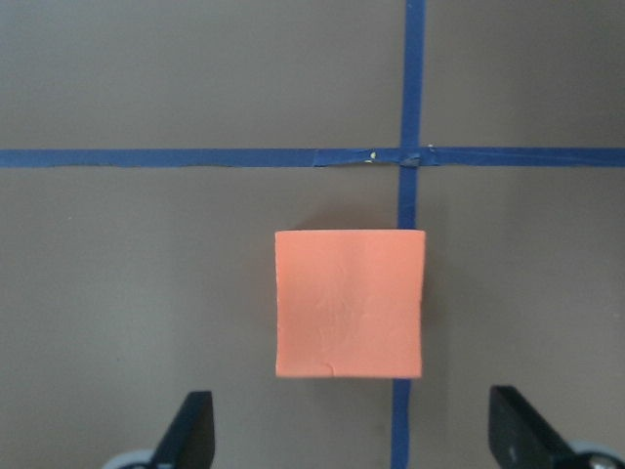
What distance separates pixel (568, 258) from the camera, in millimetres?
about 236 millimetres
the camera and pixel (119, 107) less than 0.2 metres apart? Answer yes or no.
no
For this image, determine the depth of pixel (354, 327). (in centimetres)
about 18.2 centimetres
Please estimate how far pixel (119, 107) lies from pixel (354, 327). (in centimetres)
about 17.2 centimetres
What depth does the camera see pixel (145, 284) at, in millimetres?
about 247 millimetres
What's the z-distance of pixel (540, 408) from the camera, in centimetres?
about 23.9 centimetres
